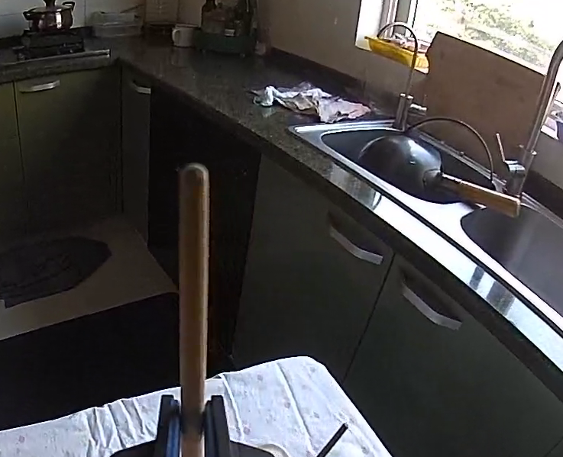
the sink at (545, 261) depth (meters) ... 0.95
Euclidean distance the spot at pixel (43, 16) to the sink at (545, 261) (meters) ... 1.85
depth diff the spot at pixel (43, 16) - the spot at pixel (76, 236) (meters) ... -0.35
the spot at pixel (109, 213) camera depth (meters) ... 1.95
